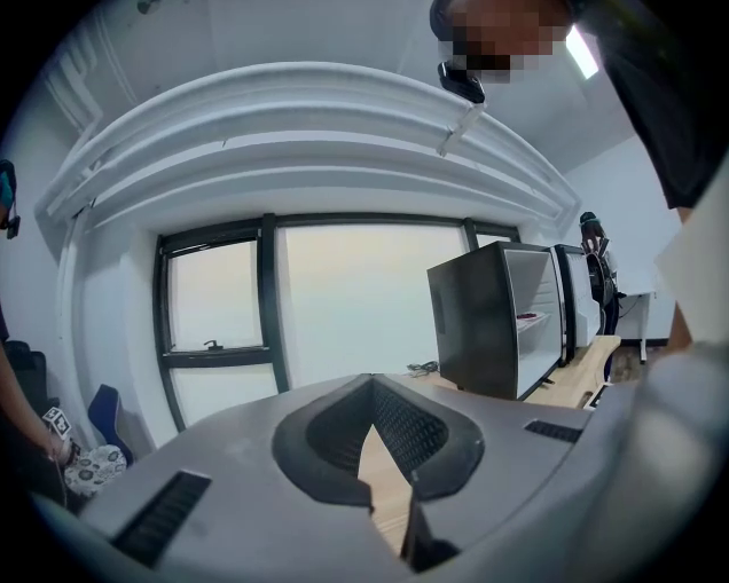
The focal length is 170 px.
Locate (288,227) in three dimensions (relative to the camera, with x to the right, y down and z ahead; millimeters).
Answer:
(-527, -444, 1103)

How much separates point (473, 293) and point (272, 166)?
117.1 centimetres

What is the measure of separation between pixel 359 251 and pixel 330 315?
0.483 meters

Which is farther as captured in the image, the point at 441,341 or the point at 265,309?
the point at 265,309

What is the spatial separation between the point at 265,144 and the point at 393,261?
3.568 ft

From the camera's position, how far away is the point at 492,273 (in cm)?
40.0

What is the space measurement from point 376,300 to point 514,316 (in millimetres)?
869

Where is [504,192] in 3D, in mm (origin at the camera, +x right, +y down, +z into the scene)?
(1404, -991, 1306)

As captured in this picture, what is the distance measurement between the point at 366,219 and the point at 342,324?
761 mm

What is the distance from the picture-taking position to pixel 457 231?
4.699ft

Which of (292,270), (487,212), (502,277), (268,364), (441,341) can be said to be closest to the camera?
(502,277)

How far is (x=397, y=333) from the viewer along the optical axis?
3.857 ft

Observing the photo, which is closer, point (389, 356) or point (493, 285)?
point (493, 285)

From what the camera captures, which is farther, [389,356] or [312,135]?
[389,356]

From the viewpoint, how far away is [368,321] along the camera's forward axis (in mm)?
1145

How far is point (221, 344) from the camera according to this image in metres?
0.911

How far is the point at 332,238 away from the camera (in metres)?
1.164

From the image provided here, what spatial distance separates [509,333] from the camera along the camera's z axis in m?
0.359

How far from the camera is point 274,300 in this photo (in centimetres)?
95.2

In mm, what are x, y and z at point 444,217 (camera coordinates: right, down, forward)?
(700, -658, 1374)

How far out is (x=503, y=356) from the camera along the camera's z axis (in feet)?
1.226

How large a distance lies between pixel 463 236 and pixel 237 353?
6.534ft

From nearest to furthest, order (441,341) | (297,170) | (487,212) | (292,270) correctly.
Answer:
(441,341) → (297,170) → (292,270) → (487,212)
